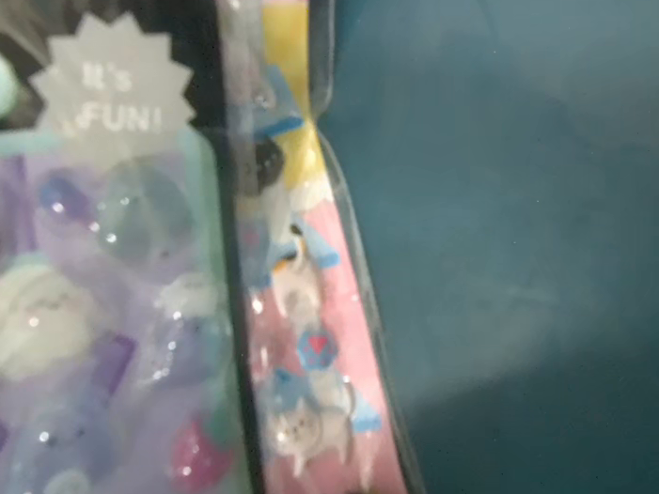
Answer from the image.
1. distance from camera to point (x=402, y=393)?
Depth: 10.6 centimetres.
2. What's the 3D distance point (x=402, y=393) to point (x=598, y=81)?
Around 5.8 centimetres, point to point.
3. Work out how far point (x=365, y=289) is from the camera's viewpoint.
Around 10.6 centimetres.
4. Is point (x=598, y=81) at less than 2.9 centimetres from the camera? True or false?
False
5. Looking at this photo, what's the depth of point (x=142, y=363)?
10.6 centimetres, roughly.
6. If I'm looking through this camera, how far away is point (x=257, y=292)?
Close to 10.8 centimetres.
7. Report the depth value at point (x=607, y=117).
Maybe 6.6 centimetres.
